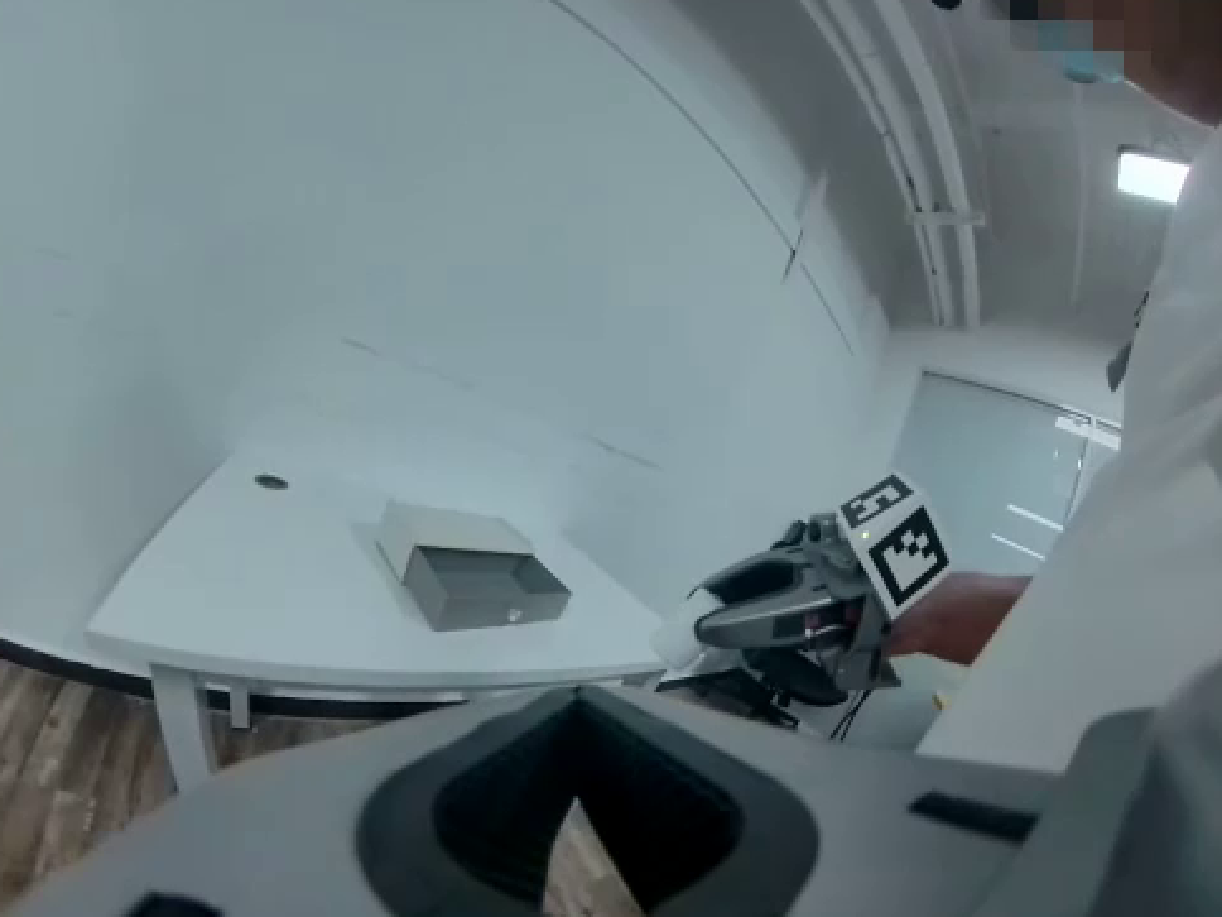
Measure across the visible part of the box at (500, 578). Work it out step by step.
Real size ≈ 28.3 cm
Opposite edges: (388, 562), (563, 588)
Size in pixels = sqrt((563 - 388)^2 + (588 - 562)^2) = 177 px
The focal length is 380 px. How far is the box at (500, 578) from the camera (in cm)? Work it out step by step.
Distance = focal length * real size / size in pixels = 380 * 28.3 / 177 = 60.8 cm
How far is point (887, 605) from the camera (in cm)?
20.7
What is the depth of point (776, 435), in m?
1.588
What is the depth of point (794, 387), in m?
1.548
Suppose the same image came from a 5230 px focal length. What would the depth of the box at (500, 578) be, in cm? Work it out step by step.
Distance = focal length * real size / size in pixels = 5230 * 28.3 / 177 = 836.2 cm
